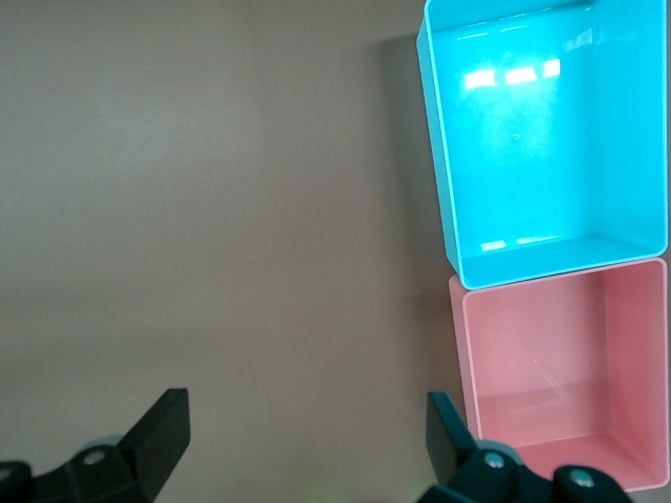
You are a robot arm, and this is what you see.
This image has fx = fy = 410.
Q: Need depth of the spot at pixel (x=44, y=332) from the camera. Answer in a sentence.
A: It's about 59.4cm away.
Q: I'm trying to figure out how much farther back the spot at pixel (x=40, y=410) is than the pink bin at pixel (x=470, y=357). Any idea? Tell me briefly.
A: Roughly 11.3cm farther from the camera.
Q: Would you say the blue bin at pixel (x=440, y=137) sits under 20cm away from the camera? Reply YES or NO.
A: NO
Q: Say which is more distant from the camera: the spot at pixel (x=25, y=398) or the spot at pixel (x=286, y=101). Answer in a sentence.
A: The spot at pixel (x=25, y=398) is the more distant one.
